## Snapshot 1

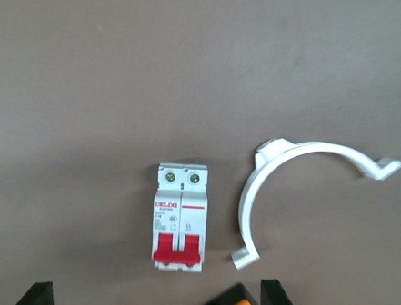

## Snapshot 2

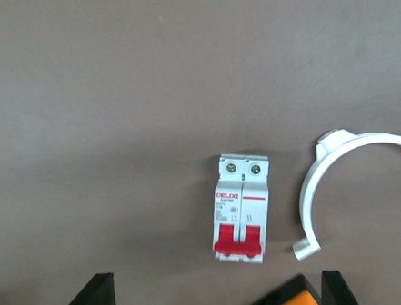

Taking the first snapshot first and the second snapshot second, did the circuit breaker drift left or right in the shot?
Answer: right
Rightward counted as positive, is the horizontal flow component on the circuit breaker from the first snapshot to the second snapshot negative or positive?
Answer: positive
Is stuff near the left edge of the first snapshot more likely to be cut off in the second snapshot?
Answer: no
